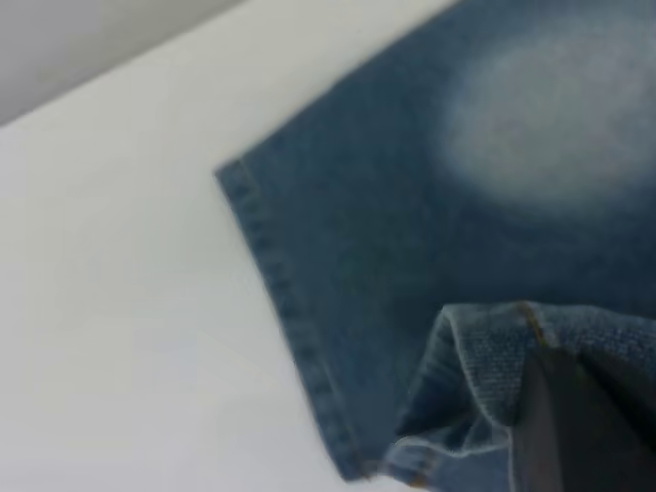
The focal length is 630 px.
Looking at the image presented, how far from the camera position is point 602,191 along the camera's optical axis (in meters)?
0.321

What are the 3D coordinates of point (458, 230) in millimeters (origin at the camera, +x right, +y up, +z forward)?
(64, 12, 326)

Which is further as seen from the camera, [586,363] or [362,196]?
[362,196]

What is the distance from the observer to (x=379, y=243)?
335 mm

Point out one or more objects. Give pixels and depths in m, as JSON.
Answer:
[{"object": "leg", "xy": [410, 257], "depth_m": 0.330}]

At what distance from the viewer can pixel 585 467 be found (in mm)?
83

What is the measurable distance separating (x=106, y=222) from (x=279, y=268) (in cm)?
11.3

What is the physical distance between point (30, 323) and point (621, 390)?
357 millimetres

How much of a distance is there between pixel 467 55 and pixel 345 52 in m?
0.070

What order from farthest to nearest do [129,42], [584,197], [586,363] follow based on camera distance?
[129,42] > [584,197] > [586,363]

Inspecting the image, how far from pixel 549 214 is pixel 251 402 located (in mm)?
186

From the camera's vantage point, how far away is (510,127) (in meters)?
0.336

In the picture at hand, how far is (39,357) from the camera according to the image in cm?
37.3

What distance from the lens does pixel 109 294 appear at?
0.371 meters

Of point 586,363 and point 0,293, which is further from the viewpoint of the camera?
point 0,293

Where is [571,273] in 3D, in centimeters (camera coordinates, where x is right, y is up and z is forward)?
(11.8, -1.0, 31.6)

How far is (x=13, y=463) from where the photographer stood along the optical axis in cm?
36.4

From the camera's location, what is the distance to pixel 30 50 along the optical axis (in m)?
0.429
